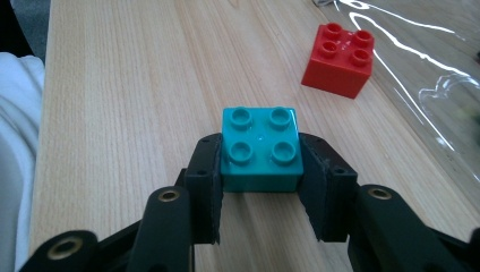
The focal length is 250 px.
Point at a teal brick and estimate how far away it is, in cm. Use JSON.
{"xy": [260, 163], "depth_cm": 8.7}
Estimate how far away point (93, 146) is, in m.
0.118
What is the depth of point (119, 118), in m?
0.126
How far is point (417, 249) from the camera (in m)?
0.048
